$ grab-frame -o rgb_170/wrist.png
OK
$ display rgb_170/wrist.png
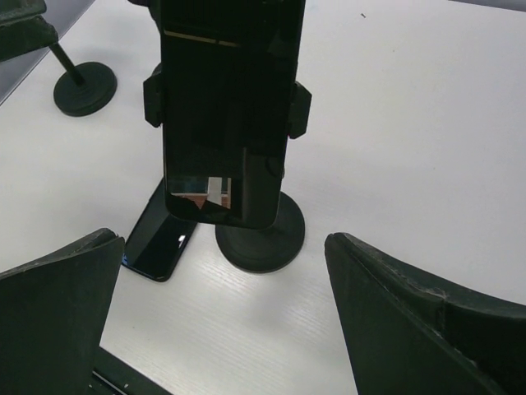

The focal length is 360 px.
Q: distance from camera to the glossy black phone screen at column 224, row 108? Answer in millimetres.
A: Along the camera's viewing axis, the glossy black phone screen at column 224, row 108 is 190 millimeters out.
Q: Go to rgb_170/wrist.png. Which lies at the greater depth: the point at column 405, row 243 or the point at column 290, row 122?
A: Of the two, the point at column 405, row 243 and the point at column 290, row 122, the farther is the point at column 405, row 243.
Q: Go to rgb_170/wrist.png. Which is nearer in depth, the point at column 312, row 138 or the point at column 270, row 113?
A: In the comparison between the point at column 312, row 138 and the point at column 270, row 113, the closer to the camera is the point at column 270, row 113.
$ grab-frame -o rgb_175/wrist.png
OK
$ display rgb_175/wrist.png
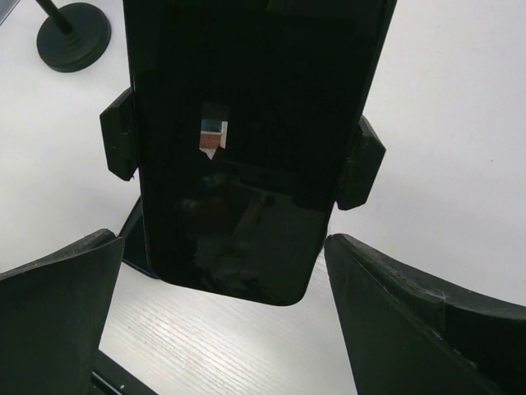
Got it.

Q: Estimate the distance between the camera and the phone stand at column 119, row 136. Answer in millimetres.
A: The picture puts the phone stand at column 119, row 136 at a depth of 108 millimeters.
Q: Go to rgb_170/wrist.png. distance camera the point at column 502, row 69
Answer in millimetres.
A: Along the camera's viewing axis, the point at column 502, row 69 is 535 millimeters out.
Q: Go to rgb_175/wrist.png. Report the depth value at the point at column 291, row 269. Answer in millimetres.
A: Looking through the camera, the point at column 291, row 269 is about 142 millimeters away.
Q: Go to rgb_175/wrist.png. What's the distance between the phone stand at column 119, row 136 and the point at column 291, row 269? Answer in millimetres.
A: The distance from the phone stand at column 119, row 136 to the point at column 291, row 269 is 81 millimeters.
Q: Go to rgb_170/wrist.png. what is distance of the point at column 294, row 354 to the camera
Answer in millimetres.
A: The point at column 294, row 354 is at a depth of 389 millimeters.
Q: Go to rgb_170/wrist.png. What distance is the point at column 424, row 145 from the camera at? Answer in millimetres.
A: The point at column 424, row 145 sits 491 millimeters from the camera.
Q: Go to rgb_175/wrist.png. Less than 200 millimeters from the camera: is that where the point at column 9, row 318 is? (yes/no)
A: yes
